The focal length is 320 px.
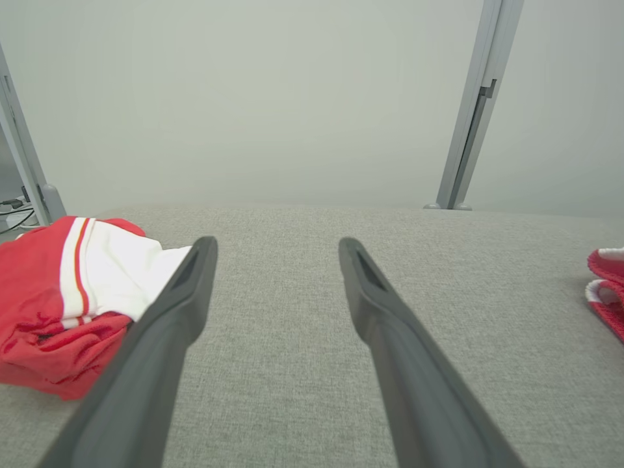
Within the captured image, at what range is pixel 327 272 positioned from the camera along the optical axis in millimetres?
297

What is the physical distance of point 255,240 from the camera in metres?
0.343

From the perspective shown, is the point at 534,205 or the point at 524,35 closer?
the point at 524,35

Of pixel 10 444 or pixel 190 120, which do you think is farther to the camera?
pixel 190 120

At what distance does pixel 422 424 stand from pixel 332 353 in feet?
0.568

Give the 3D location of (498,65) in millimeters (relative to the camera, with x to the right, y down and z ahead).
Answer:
(344, -311, 600)

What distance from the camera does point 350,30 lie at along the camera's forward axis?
57.0cm

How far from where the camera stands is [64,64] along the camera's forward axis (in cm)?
60.8

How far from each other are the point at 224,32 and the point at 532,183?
706 mm

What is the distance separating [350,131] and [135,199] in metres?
0.552

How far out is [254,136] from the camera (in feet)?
2.221

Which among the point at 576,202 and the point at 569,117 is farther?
the point at 576,202

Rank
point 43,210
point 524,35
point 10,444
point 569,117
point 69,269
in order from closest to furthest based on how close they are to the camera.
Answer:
point 10,444, point 69,269, point 524,35, point 569,117, point 43,210

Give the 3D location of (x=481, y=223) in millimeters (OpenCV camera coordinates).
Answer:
(197, -12, 388)

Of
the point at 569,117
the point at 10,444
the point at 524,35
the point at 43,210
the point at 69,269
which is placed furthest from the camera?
the point at 43,210

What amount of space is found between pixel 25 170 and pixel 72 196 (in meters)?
0.142

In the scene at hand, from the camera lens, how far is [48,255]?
0.794 ft

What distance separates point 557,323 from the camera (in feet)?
0.827

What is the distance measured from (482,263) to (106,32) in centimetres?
75.3

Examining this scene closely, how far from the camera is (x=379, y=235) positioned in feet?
1.178

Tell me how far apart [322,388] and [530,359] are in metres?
0.143

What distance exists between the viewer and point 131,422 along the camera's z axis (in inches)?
2.13

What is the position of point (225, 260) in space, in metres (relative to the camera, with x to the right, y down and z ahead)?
(-0.085, 0.027, 0.309)
